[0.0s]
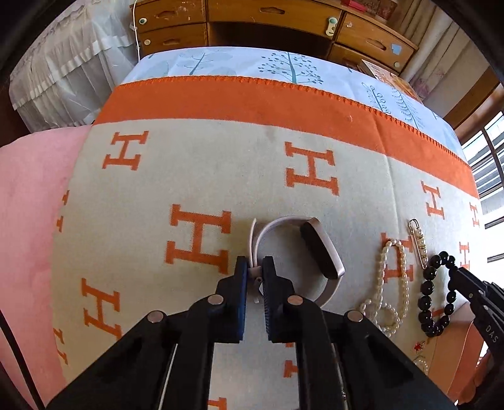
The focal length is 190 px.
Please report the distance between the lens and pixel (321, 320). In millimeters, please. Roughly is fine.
Somewhere near 63 mm.

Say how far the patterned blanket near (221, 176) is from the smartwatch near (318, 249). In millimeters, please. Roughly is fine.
My estimate is 89 mm.

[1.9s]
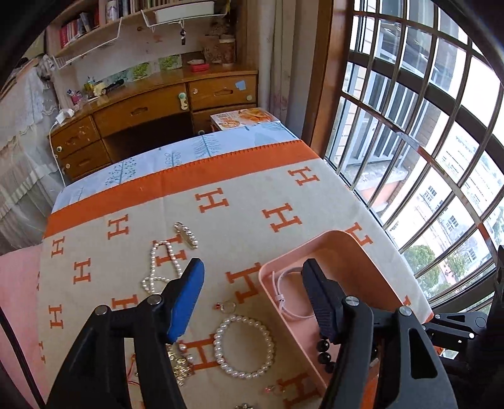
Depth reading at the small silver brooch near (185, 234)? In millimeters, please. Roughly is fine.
I'd estimate 270 mm.

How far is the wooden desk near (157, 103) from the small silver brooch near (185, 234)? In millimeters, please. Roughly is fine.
Best guess: 787 mm.

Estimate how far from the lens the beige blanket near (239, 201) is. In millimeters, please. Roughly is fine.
Estimated at 311 mm.

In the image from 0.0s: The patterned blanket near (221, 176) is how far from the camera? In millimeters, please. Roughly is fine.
The patterned blanket near (221, 176) sits about 146 mm away.

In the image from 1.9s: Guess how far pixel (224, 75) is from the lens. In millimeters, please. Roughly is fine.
It's about 723 mm away.

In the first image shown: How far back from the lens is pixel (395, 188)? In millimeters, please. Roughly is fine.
Close to 155 mm.

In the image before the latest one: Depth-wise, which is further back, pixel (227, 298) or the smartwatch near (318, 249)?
The more distant is the smartwatch near (318, 249).

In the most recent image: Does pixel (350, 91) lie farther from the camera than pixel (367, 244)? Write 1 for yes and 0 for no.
1

